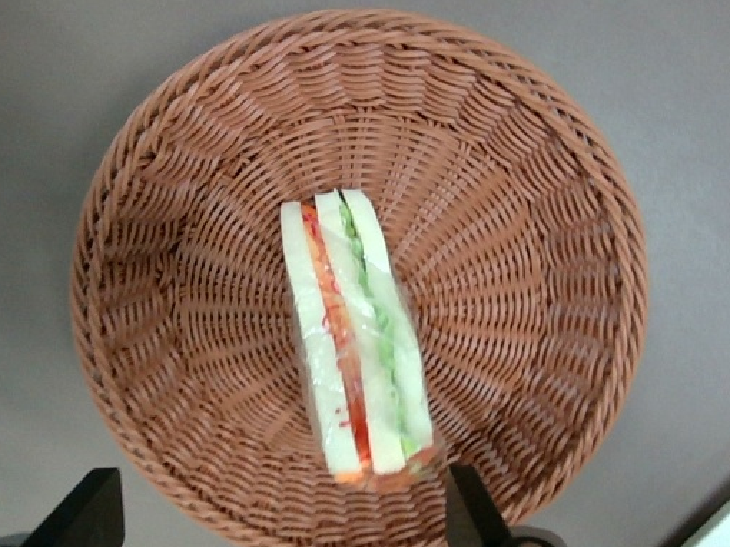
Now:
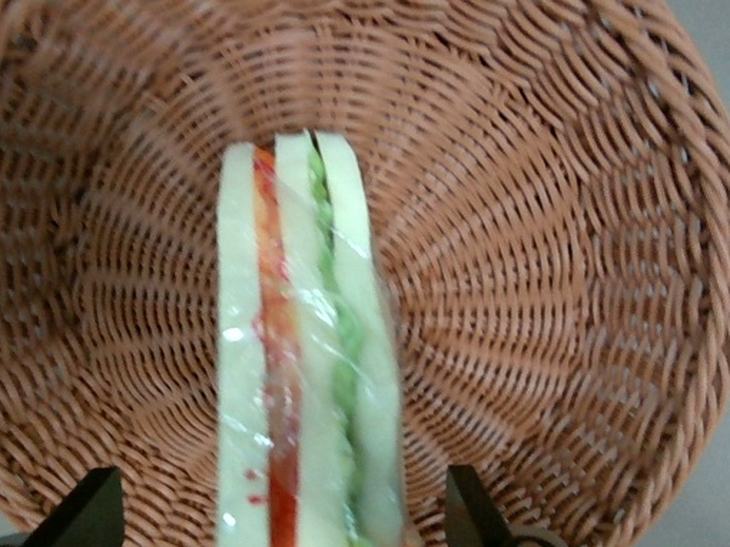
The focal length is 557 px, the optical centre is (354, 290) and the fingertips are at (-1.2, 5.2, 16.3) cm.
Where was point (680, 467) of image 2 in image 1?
[617, 392]
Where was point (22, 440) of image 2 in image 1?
[154, 427]
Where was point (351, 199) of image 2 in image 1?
[372, 234]
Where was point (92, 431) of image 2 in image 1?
[196, 419]
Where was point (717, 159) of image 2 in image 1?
[611, 184]
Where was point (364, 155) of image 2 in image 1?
[376, 200]
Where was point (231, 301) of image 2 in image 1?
[305, 310]
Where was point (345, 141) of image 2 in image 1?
[362, 193]
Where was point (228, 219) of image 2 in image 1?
[291, 257]
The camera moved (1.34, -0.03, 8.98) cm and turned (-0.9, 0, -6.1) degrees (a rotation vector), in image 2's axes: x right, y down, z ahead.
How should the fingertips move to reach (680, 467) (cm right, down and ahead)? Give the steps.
Match in image 1: (617, 392)
Lens distortion: small
With the camera's turn undone = (617, 392) rotated by (0.9, 0, 6.1) degrees = (604, 410)
Parallax in x = 604 - 680 = -76 px
Pixels from centre = 604 - 354 = 250 px
Depth = (focal length * move right - pixels from centre * move ahead) / parallax = (557 * 1.34 - 250 * 8.98) / (-76) = (746.38 - 2245) / (-76) = -1498.62 / (-76) = 19.7 cm
Right of the camera = (x - centre x) * depth / focal length = (680 - 354) * 19.7 / 557 = 11.5 cm
Down from the camera = (y - centre y) * depth / focal length = (467 - 290) * 19.7 / 557 = 6.3 cm
Offset = (right, down, depth) - fingertips = (11.5, 6.3, 19.7) - (-1.2, 5.2, 16.3) = (12.7, 1.1, 3.4) cm
Would closing now pinch that exact spot? no
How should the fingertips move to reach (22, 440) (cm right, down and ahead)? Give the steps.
Match in image 1: (154, 427)
Lens distortion: small
With the camera's turn undone = (154, 427) rotated by (0.9, 0, 6.1) degrees = (142, 396)
Parallax in x = 142 - 22 = 120 px
Pixels from centre = 142 - 354 = -212 px
Depth = (focal length * move right - pixels from centre * move ahead) / parallax = (557 * 1.34 - (-212) * 8.98) / 120 = (746.38 - (-1903.76)) / 120 = 2650.14 / 120 = 22.1 cm
Right of the camera = (x - centre x) * depth / focal length = (22 - 354) * 22.1 / 557 = -13.2 cm
Down from the camera = (y - centre y) * depth / focal length = (440 - 290) * 22.1 / 557 = 6.0 cm
Offset = (right, down, depth) - fingertips = (-13.2, 6.0, 22.1) - (-1.2, 5.2, 16.3) = (-12.0, 0.8, 5.8) cm
Would closing now pinch that exact spot? no
